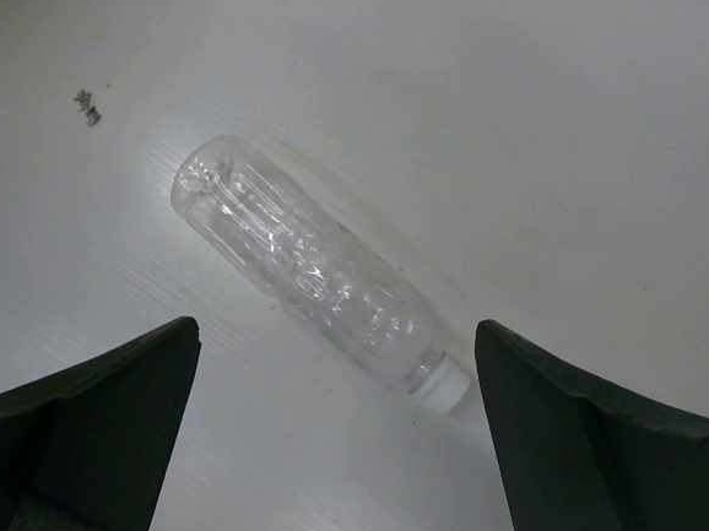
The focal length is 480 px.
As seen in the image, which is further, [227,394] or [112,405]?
[227,394]

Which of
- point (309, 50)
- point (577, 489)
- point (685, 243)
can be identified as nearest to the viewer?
point (577, 489)

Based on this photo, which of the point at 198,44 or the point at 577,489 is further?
the point at 198,44

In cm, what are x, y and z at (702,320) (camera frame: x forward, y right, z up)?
(30.2, 22.0, -3.5)

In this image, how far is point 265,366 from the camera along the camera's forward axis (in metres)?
0.32

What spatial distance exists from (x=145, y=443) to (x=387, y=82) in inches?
11.42

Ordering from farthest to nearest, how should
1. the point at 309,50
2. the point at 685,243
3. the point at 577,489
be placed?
the point at 309,50
the point at 685,243
the point at 577,489

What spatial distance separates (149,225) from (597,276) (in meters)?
0.31

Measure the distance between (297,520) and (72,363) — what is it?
0.621 ft

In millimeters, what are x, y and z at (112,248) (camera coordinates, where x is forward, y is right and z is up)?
(341, -173, 12)

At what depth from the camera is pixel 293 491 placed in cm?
31.2

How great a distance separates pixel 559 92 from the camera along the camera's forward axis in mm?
325

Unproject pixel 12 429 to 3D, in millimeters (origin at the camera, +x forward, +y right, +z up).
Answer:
(69, -50, -24)

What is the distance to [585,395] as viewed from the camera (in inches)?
3.42

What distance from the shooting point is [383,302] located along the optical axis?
0.31 m

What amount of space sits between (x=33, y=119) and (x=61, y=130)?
0.03m

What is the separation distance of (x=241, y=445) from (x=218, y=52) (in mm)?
279

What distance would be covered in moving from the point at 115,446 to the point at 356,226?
24.2cm

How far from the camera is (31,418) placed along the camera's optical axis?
7.3 centimetres

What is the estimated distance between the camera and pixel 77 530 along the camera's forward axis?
0.280ft

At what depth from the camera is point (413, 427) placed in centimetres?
31.0

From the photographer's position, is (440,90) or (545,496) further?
(440,90)

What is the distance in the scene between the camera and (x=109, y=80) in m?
0.35
